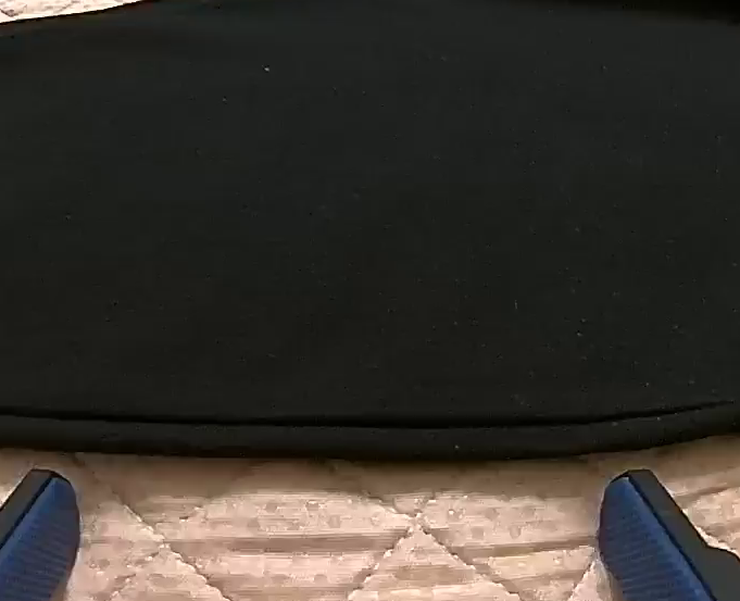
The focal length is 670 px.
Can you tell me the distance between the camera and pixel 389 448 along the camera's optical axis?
0.110 meters

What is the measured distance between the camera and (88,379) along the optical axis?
11.3cm

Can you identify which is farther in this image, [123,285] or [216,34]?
[216,34]

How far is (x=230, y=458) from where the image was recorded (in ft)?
0.362

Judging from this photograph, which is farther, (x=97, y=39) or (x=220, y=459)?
(x=97, y=39)

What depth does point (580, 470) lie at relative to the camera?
0.112 meters

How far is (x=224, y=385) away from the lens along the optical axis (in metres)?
0.114

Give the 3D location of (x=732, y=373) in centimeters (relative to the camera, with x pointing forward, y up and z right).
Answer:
(11.6, -1.4, 7.1)

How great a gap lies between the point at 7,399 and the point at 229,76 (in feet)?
0.333

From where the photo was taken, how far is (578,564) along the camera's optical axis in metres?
0.102

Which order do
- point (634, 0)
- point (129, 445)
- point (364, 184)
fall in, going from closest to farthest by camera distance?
point (129, 445) < point (364, 184) < point (634, 0)

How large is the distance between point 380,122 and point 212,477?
0.299 ft

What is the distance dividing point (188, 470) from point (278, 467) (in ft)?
0.051

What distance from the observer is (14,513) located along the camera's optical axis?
8.5 centimetres

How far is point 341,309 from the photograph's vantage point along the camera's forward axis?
0.124 metres

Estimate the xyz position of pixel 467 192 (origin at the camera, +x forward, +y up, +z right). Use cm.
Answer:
(14.2, 2.3, 2.1)

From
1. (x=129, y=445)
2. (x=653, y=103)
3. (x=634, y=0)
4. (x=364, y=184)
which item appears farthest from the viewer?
(x=634, y=0)

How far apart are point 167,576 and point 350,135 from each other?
103 millimetres

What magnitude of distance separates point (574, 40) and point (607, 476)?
13.2 cm

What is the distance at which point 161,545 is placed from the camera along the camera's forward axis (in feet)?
0.332

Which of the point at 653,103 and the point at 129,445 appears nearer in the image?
the point at 129,445

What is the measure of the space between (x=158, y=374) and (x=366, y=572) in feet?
0.164

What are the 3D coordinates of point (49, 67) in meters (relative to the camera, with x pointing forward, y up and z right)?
(0.173, 0.068, -0.094)
